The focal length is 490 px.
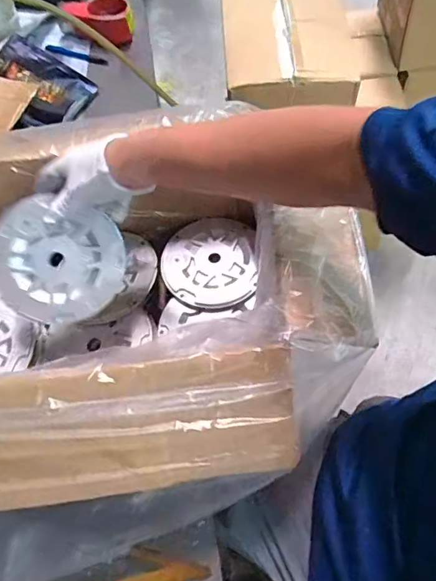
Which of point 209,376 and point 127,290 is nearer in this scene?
point 209,376

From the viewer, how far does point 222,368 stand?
442 mm

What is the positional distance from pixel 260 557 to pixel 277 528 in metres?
0.04

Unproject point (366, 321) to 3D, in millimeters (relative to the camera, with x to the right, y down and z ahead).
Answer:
(157, 28, 499)

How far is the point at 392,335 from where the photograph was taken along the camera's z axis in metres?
1.25

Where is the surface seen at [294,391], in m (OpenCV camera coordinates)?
(0.072, 0.087, 0.448)

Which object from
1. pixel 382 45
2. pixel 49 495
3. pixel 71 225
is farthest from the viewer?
pixel 382 45

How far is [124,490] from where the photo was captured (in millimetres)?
482

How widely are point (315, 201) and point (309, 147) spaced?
0.05 meters

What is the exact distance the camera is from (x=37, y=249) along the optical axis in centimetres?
53.7

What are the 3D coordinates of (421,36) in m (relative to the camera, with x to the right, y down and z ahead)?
(0.465, -0.580, 1.000)

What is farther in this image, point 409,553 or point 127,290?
point 127,290

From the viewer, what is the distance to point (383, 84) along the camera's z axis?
1.11 metres

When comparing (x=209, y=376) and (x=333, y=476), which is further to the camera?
(x=333, y=476)

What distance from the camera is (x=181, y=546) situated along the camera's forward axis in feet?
1.91

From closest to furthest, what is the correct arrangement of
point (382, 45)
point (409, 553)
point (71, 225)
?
point (409, 553) → point (71, 225) → point (382, 45)

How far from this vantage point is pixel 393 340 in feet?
4.10

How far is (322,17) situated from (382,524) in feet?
3.45

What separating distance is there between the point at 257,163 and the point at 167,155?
0.09 m

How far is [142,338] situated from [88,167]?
23.3cm

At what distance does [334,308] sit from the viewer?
0.47m

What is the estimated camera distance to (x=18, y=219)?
52.9cm

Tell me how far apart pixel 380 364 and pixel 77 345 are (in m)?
0.86
